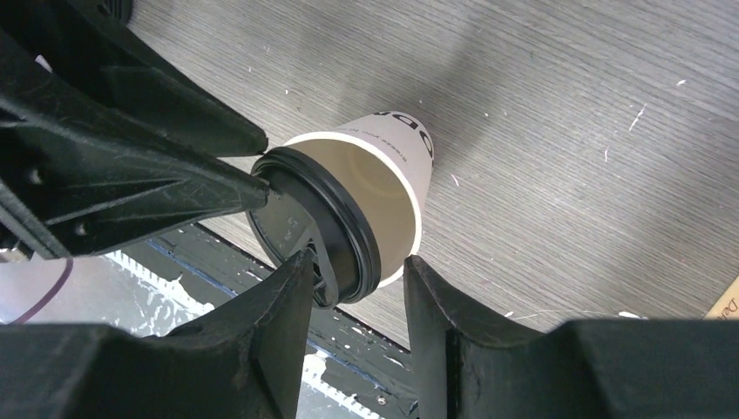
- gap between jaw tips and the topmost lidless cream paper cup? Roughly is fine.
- 52mm
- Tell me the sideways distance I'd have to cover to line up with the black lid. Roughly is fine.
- 20mm to the left
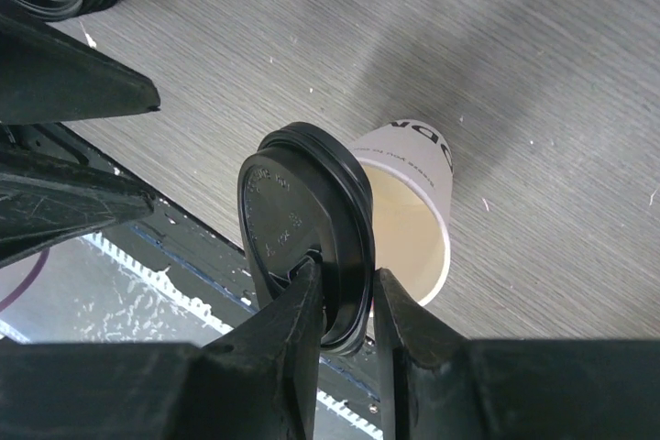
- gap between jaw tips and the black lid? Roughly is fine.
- 39mm
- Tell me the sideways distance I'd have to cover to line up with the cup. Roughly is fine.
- 25mm to the right
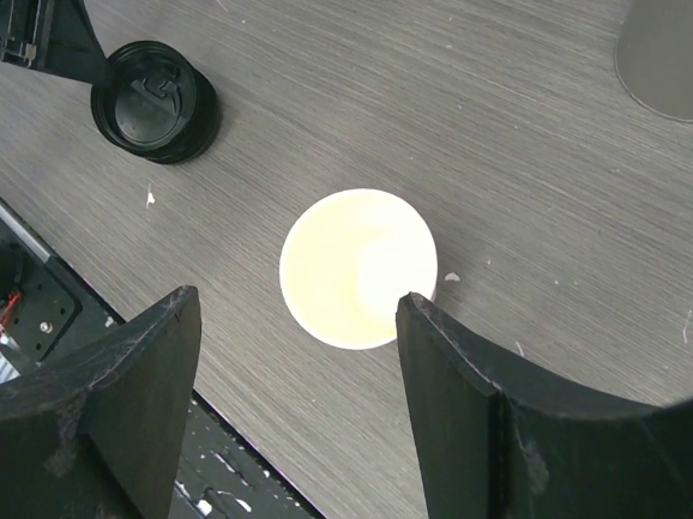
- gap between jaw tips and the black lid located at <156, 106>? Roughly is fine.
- 331mm
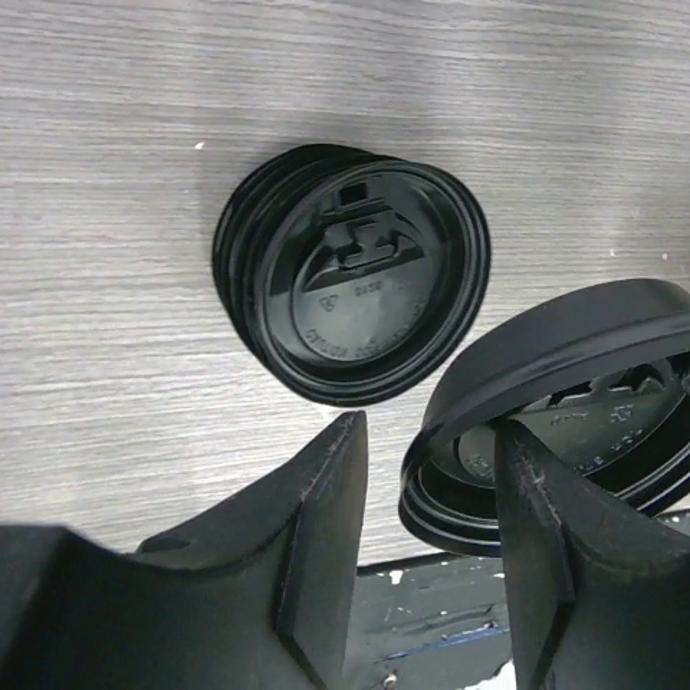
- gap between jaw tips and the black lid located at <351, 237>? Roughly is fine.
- 91mm
